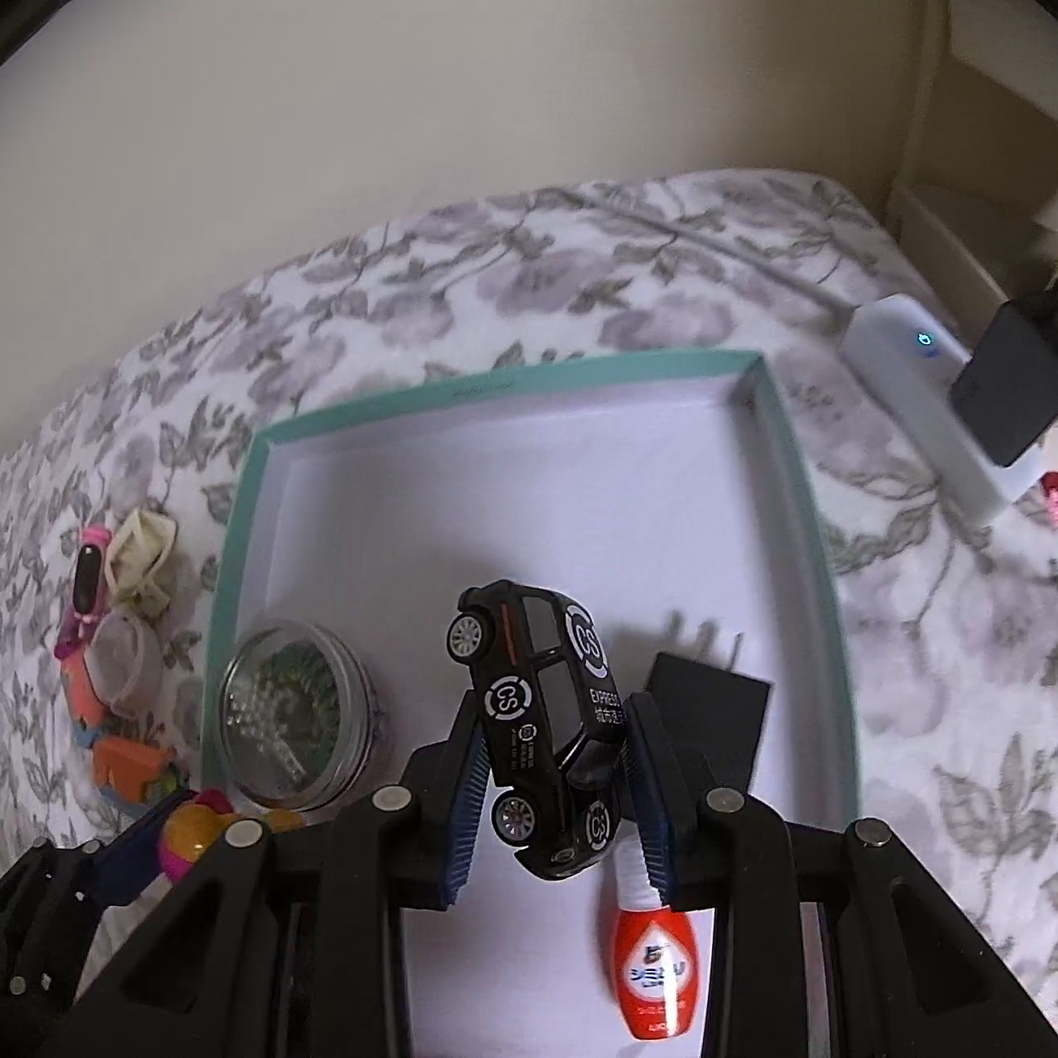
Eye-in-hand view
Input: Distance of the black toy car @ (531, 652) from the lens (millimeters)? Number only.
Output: 109
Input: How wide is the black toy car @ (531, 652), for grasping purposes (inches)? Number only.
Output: 1.2
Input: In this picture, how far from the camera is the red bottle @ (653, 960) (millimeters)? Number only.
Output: 116
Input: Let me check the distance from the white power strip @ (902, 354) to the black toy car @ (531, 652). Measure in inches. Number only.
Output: 8.2
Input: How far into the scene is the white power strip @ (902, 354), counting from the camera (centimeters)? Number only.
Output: 16.9
